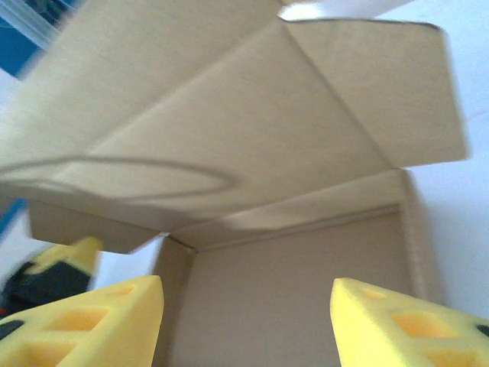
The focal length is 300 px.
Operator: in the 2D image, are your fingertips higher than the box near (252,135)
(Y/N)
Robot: N
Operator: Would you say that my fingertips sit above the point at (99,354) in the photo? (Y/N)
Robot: Y
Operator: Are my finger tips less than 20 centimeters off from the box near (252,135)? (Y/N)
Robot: Y
